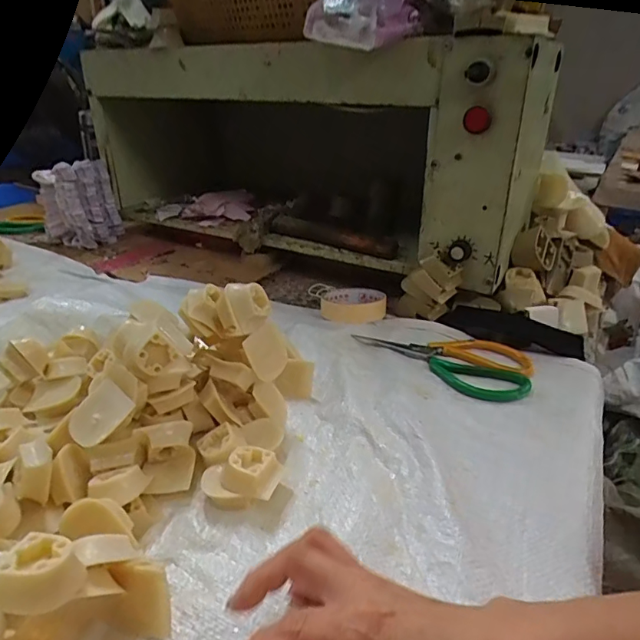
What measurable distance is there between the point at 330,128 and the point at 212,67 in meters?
0.196

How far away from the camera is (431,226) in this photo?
0.626 m

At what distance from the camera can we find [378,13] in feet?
1.750

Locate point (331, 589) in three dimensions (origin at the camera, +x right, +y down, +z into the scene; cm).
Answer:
(0.6, 13.7, 25.0)

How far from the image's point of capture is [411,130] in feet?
2.043

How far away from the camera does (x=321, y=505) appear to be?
0.365m

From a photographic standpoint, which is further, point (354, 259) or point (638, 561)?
point (638, 561)

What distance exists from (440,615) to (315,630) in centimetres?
6.3

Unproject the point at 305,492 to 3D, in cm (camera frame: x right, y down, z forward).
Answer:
(-1.1, 13.2, 37.8)

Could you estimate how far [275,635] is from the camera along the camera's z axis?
0.227 metres

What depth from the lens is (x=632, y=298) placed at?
1191 millimetres

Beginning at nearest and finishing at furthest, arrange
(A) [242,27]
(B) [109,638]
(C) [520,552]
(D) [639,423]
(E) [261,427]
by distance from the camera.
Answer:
(B) [109,638], (C) [520,552], (E) [261,427], (A) [242,27], (D) [639,423]

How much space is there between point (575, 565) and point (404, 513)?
0.117 meters

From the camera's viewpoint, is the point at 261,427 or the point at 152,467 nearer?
the point at 152,467

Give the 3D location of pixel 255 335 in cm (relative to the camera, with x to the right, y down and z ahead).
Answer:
(-5.5, 1.3, 41.4)

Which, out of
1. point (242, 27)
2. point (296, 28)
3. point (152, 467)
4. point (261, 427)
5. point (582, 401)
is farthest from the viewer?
point (242, 27)

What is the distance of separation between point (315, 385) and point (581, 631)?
0.312 m

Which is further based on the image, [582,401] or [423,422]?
[582,401]

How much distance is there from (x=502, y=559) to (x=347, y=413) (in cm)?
17.3

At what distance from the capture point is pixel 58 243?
88.8 cm

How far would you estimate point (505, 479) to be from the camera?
0.393m

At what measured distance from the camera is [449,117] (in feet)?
1.737

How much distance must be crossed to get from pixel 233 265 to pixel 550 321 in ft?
1.540
